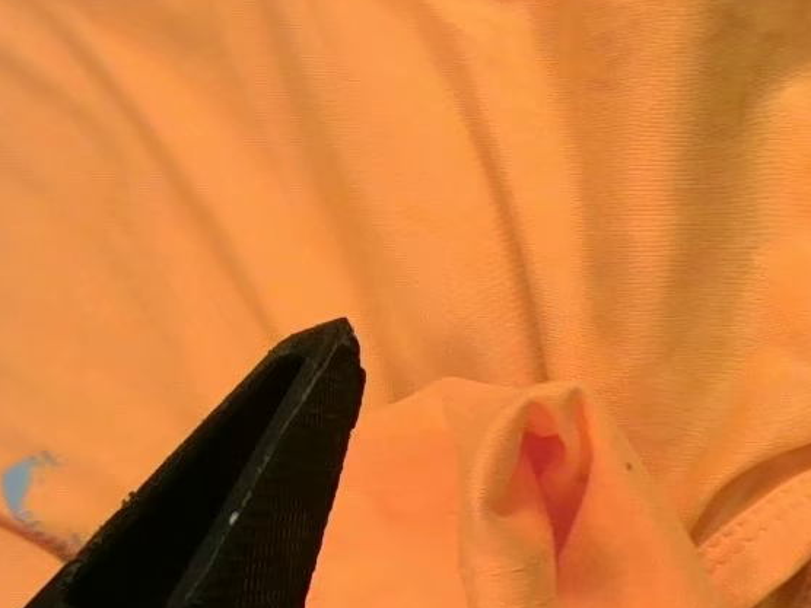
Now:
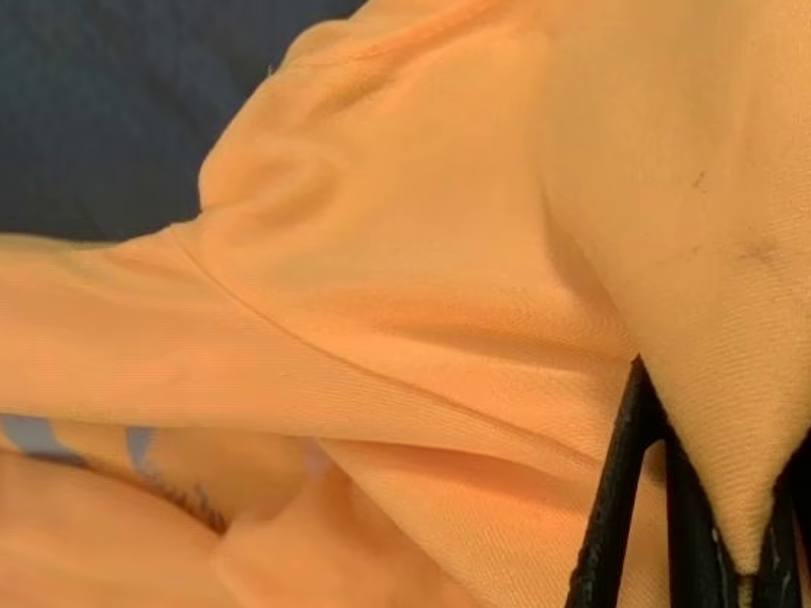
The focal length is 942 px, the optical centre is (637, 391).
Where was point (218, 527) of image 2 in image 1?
hidden
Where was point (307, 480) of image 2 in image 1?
hidden
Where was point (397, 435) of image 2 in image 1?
hidden
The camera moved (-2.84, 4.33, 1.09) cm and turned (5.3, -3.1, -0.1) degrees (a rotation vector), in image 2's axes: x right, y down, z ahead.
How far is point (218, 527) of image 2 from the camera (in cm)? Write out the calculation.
Match in image 1: hidden, so can't triangulate
Estimated depth: about 23.9 cm
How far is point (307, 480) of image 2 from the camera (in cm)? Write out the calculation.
Match in image 1: hidden, so can't triangulate
Estimated depth: about 21.7 cm
